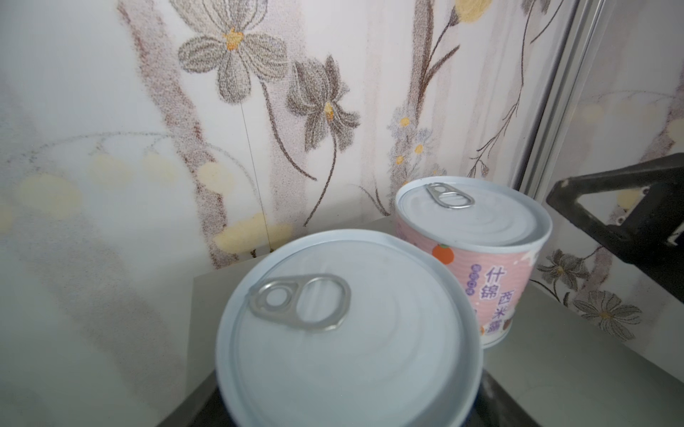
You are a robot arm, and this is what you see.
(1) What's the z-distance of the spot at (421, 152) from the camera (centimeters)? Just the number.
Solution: 39.4
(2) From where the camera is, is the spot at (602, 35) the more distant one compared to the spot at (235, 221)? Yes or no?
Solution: yes
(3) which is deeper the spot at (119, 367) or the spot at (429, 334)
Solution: spot at (119, 367)
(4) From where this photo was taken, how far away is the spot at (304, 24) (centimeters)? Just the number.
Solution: 23.9
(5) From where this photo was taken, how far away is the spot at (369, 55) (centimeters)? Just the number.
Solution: 28.7
